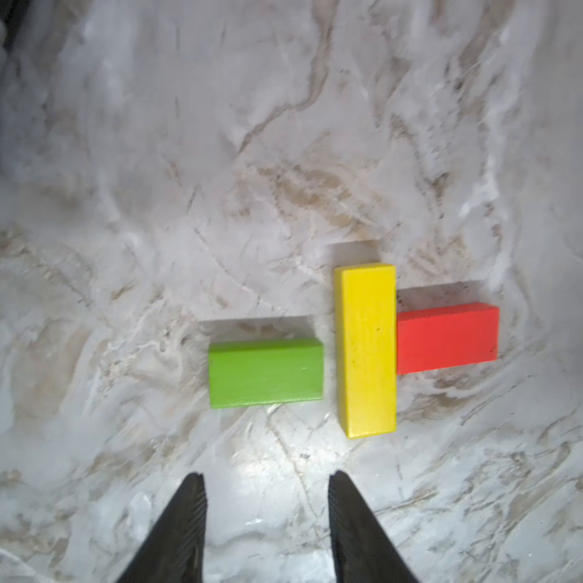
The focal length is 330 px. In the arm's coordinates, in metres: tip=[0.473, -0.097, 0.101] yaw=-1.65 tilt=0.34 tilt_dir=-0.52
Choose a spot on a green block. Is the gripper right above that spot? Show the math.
Green block: at (269, 371)
Where the gripper would land: (247, 382)
Offset right in the image ≈ 0.012 m
Offset up in the image ≈ 0.005 m
Image right, in the arm's axes = (cos(yaw), sin(yaw)) = (cos(-1.65), sin(-1.65)) = (-0.079, -0.997)
Image up, in the arm's axes = (-sin(yaw), cos(yaw)) = (0.997, -0.079)
Move = offset right * image right + offset up * image up = 0.012 * (-0.079, -0.997) + 0.005 * (0.997, -0.079) = (0.004, -0.012) m
New position = tip + move = (0.473, -0.097) + (0.004, -0.012) = (0.477, -0.109) m
Length of the move = sqrt(0.004^2 + (-0.012)^2) = 0.013 m
Lined up (within 0.02 m)? 0.013 < 0.02, so yes
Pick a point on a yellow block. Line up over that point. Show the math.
Yellow block: at (367, 298)
Where the gripper would land: (247, 382)
Offset right in the image ≈ 0.062 m
Offset up in the image ≈ 0.039 m
Image right, in the arm's axes = (cos(yaw), sin(yaw)) = (cos(-1.65), sin(-1.65)) = (-0.079, -0.997)
Image up, in the arm's axes = (-sin(yaw), cos(yaw)) = (0.997, -0.079)
Move = offset right * image right + offset up * image up = 0.062 * (-0.079, -0.997) + 0.039 * (0.997, -0.079) = (0.034, -0.065) m
New position = tip + move = (0.473, -0.097) + (0.034, -0.065) = (0.507, -0.162) m
Length of the move = sqrt(0.034^2 + (-0.065)^2) = 0.073 m
Already lined up (within 0.02 m)? 0.073 >= 0.02, so no
